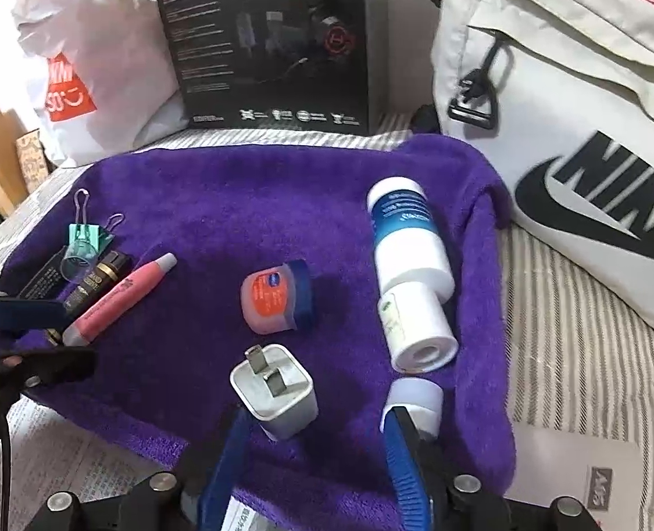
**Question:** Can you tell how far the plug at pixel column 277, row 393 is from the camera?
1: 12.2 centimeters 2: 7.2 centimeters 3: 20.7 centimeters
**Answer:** 1

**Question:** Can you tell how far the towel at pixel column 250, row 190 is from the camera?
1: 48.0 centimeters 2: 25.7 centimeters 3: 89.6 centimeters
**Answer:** 2

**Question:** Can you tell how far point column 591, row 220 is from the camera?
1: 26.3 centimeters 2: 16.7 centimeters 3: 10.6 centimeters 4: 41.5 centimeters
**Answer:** 2

